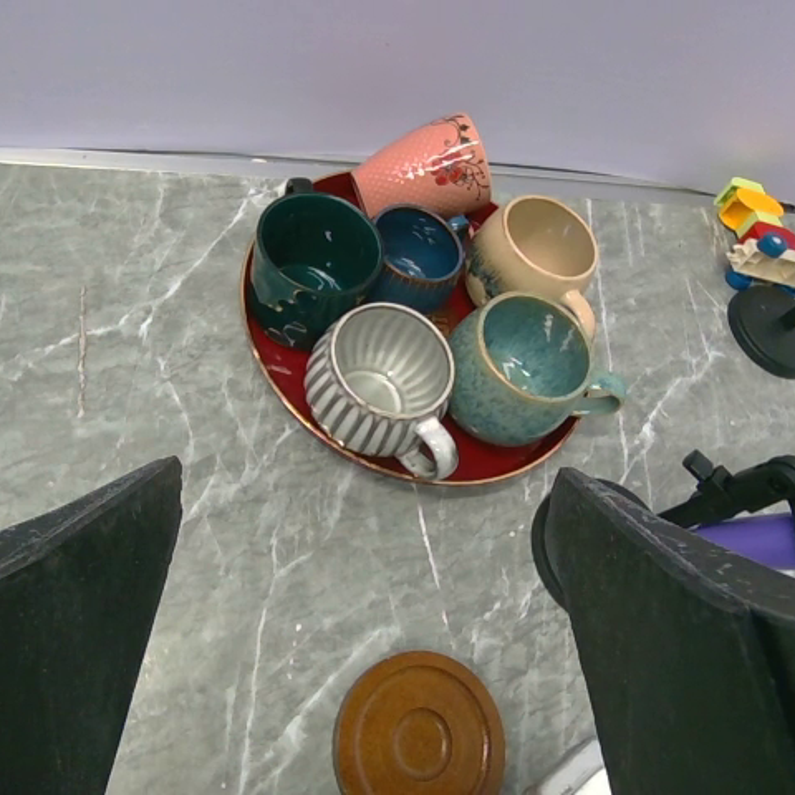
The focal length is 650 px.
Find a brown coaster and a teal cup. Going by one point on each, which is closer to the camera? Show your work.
Brown coaster: at (419, 727), depth ≈ 40.1 cm
Teal cup: at (542, 365), depth ≈ 50.3 cm
Compare the depths: 40.1 < 50.3
Answer: brown coaster
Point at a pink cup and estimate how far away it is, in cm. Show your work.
Location: (434, 169)
Edges: (360, 196), (484, 155)
Apparent size = √((484 - 360)² + (196 - 155)²) = 131 px
Actual size ≈ 10.5 cm
Distance = focal length × actual size / apparent size = 650 × 10.5 / 131 = 52.1 cm
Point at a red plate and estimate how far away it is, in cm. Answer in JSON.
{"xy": [482, 462], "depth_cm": 49.3}
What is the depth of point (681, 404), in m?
0.60
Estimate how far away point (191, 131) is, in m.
0.56
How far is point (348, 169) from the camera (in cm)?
55.9
